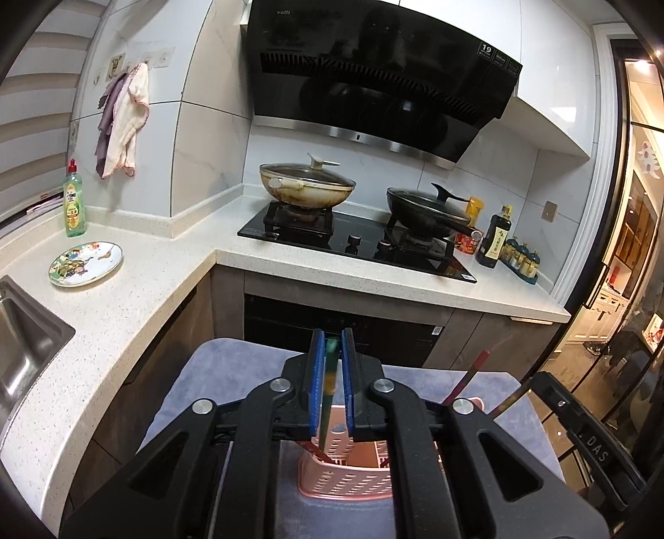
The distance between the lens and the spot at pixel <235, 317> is 700 mm.
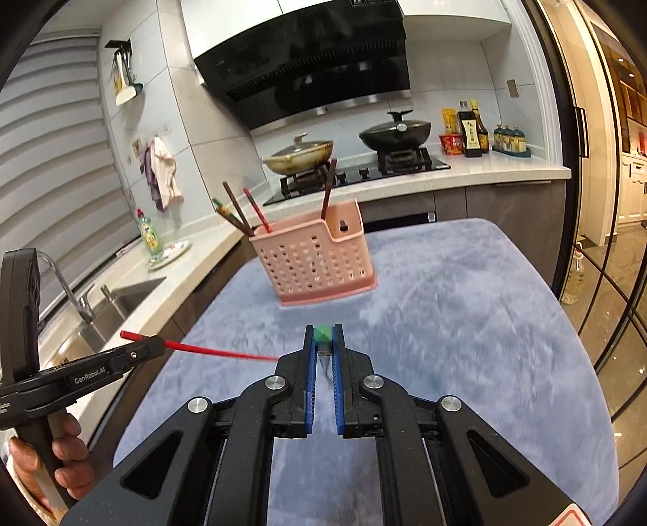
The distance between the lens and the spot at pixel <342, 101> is 1057 mm.
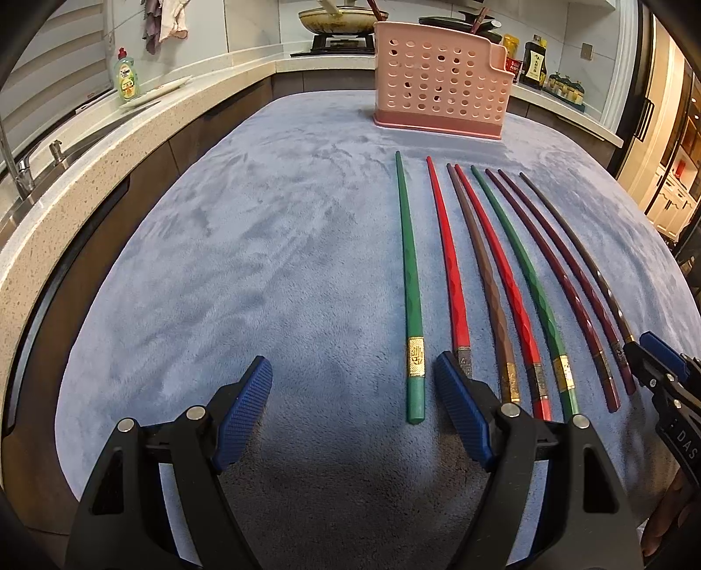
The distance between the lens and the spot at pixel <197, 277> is 151 mm.
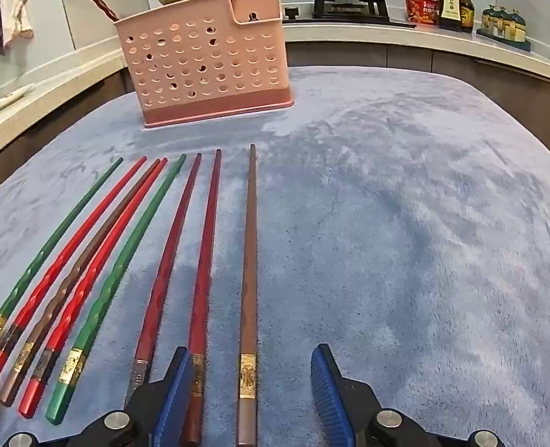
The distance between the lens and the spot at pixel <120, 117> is 454 mm.
